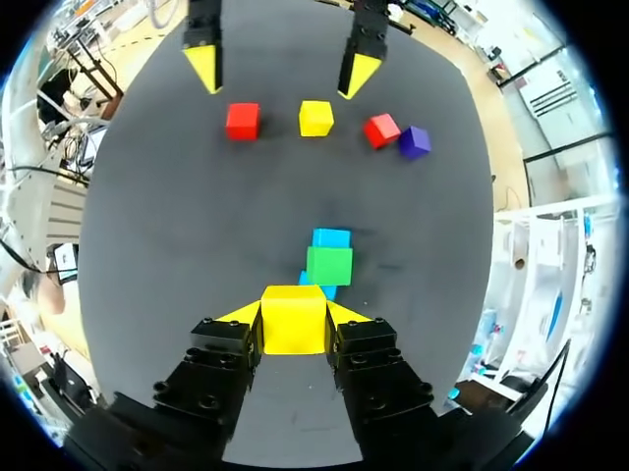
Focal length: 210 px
- the surface at (163, 147) z distance from camera (inches): 7.6
- sensor-to-single purple cube at (414, 142) distance (inches): 8.3
- 3D dist the surface at (190, 164) to the single purple cube at (414, 142) (inches): 10.4
- viewer distance to the surface at (176, 318) (inches): 7.3
- estimated depth of the surface at (451, 290) (inches): 9.6
- depth of the surface at (190, 164) (inches): 7.8
